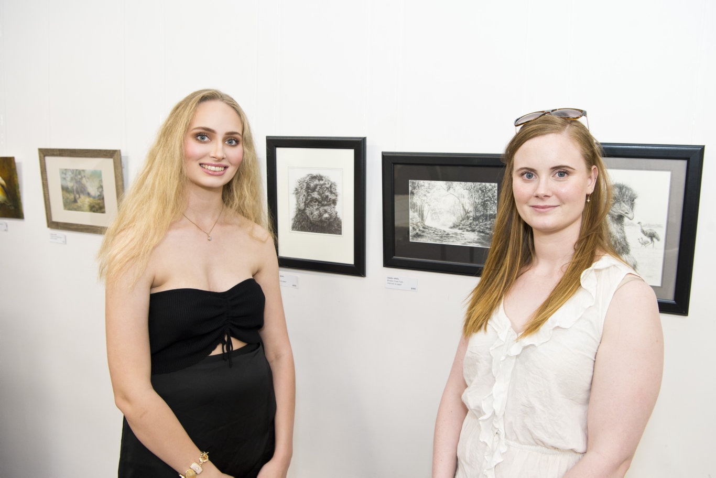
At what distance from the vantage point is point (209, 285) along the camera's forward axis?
1.91m

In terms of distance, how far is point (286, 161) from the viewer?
276 cm

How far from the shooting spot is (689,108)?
6.37ft

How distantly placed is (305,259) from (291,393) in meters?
0.81

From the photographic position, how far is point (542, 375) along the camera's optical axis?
1466mm

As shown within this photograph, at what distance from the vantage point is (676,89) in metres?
1.95

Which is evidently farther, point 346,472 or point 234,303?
point 346,472

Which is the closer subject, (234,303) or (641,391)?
(641,391)

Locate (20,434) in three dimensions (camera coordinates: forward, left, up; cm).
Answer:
(423, 273, -159)

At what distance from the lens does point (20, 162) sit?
12.6 ft

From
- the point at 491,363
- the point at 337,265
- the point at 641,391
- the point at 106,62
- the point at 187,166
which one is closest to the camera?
the point at 641,391

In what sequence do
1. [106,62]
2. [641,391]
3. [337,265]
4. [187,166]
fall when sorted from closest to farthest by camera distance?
[641,391] → [187,166] → [337,265] → [106,62]

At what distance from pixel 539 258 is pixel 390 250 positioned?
3.20ft

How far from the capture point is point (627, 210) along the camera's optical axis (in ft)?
6.77

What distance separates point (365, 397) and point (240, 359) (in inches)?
38.8

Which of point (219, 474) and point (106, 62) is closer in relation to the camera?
point (219, 474)

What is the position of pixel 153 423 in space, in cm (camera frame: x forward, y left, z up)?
(175, 68, -62)

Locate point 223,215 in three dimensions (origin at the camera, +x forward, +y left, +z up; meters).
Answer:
(2.11, 0.54, 0.10)

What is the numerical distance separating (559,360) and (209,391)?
1.21 metres

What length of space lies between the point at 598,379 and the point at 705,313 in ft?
3.08

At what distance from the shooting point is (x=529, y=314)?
1.59 meters

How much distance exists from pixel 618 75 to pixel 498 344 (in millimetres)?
1194

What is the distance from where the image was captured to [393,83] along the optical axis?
8.06 ft
